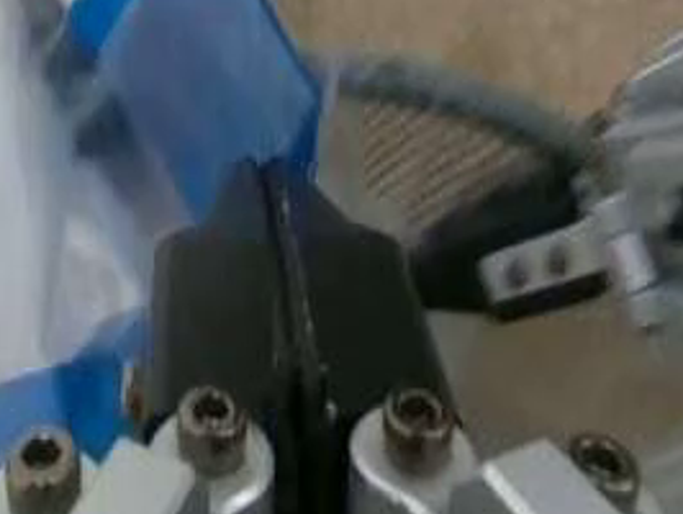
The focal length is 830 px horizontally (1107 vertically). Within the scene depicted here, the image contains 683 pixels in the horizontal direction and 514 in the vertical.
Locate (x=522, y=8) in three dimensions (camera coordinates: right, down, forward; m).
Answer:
(0.137, -0.144, 0.677)

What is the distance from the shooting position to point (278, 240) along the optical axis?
0.124m

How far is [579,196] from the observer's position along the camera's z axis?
8.28 inches

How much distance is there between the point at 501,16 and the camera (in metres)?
0.676

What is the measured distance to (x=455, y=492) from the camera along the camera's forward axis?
0.279 ft

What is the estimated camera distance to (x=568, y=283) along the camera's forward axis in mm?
218

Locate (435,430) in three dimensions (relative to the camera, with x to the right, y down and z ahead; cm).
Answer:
(0.9, 1.4, 9.2)

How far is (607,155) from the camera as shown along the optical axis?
0.204m

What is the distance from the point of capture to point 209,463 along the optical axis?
0.288 ft

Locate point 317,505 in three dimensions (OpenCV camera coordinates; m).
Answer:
(-0.003, 0.021, 0.098)

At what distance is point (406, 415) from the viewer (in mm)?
96

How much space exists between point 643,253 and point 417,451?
12.3 centimetres

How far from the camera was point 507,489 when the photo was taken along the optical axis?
79 mm
